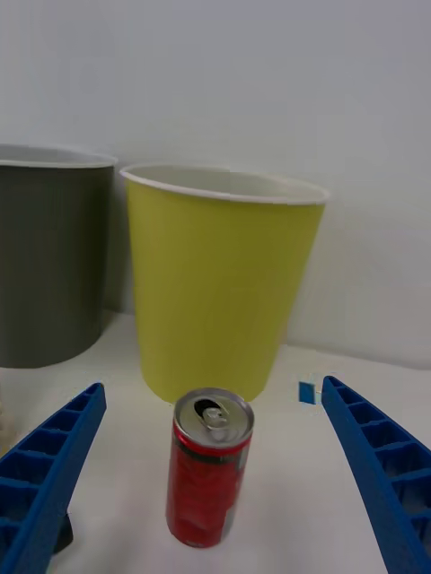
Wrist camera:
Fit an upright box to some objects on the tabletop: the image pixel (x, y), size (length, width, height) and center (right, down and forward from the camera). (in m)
1. red soda can: [212, 430], [0.049, 0.048, 0.104], [-0.007, 0.131, 0.246] m

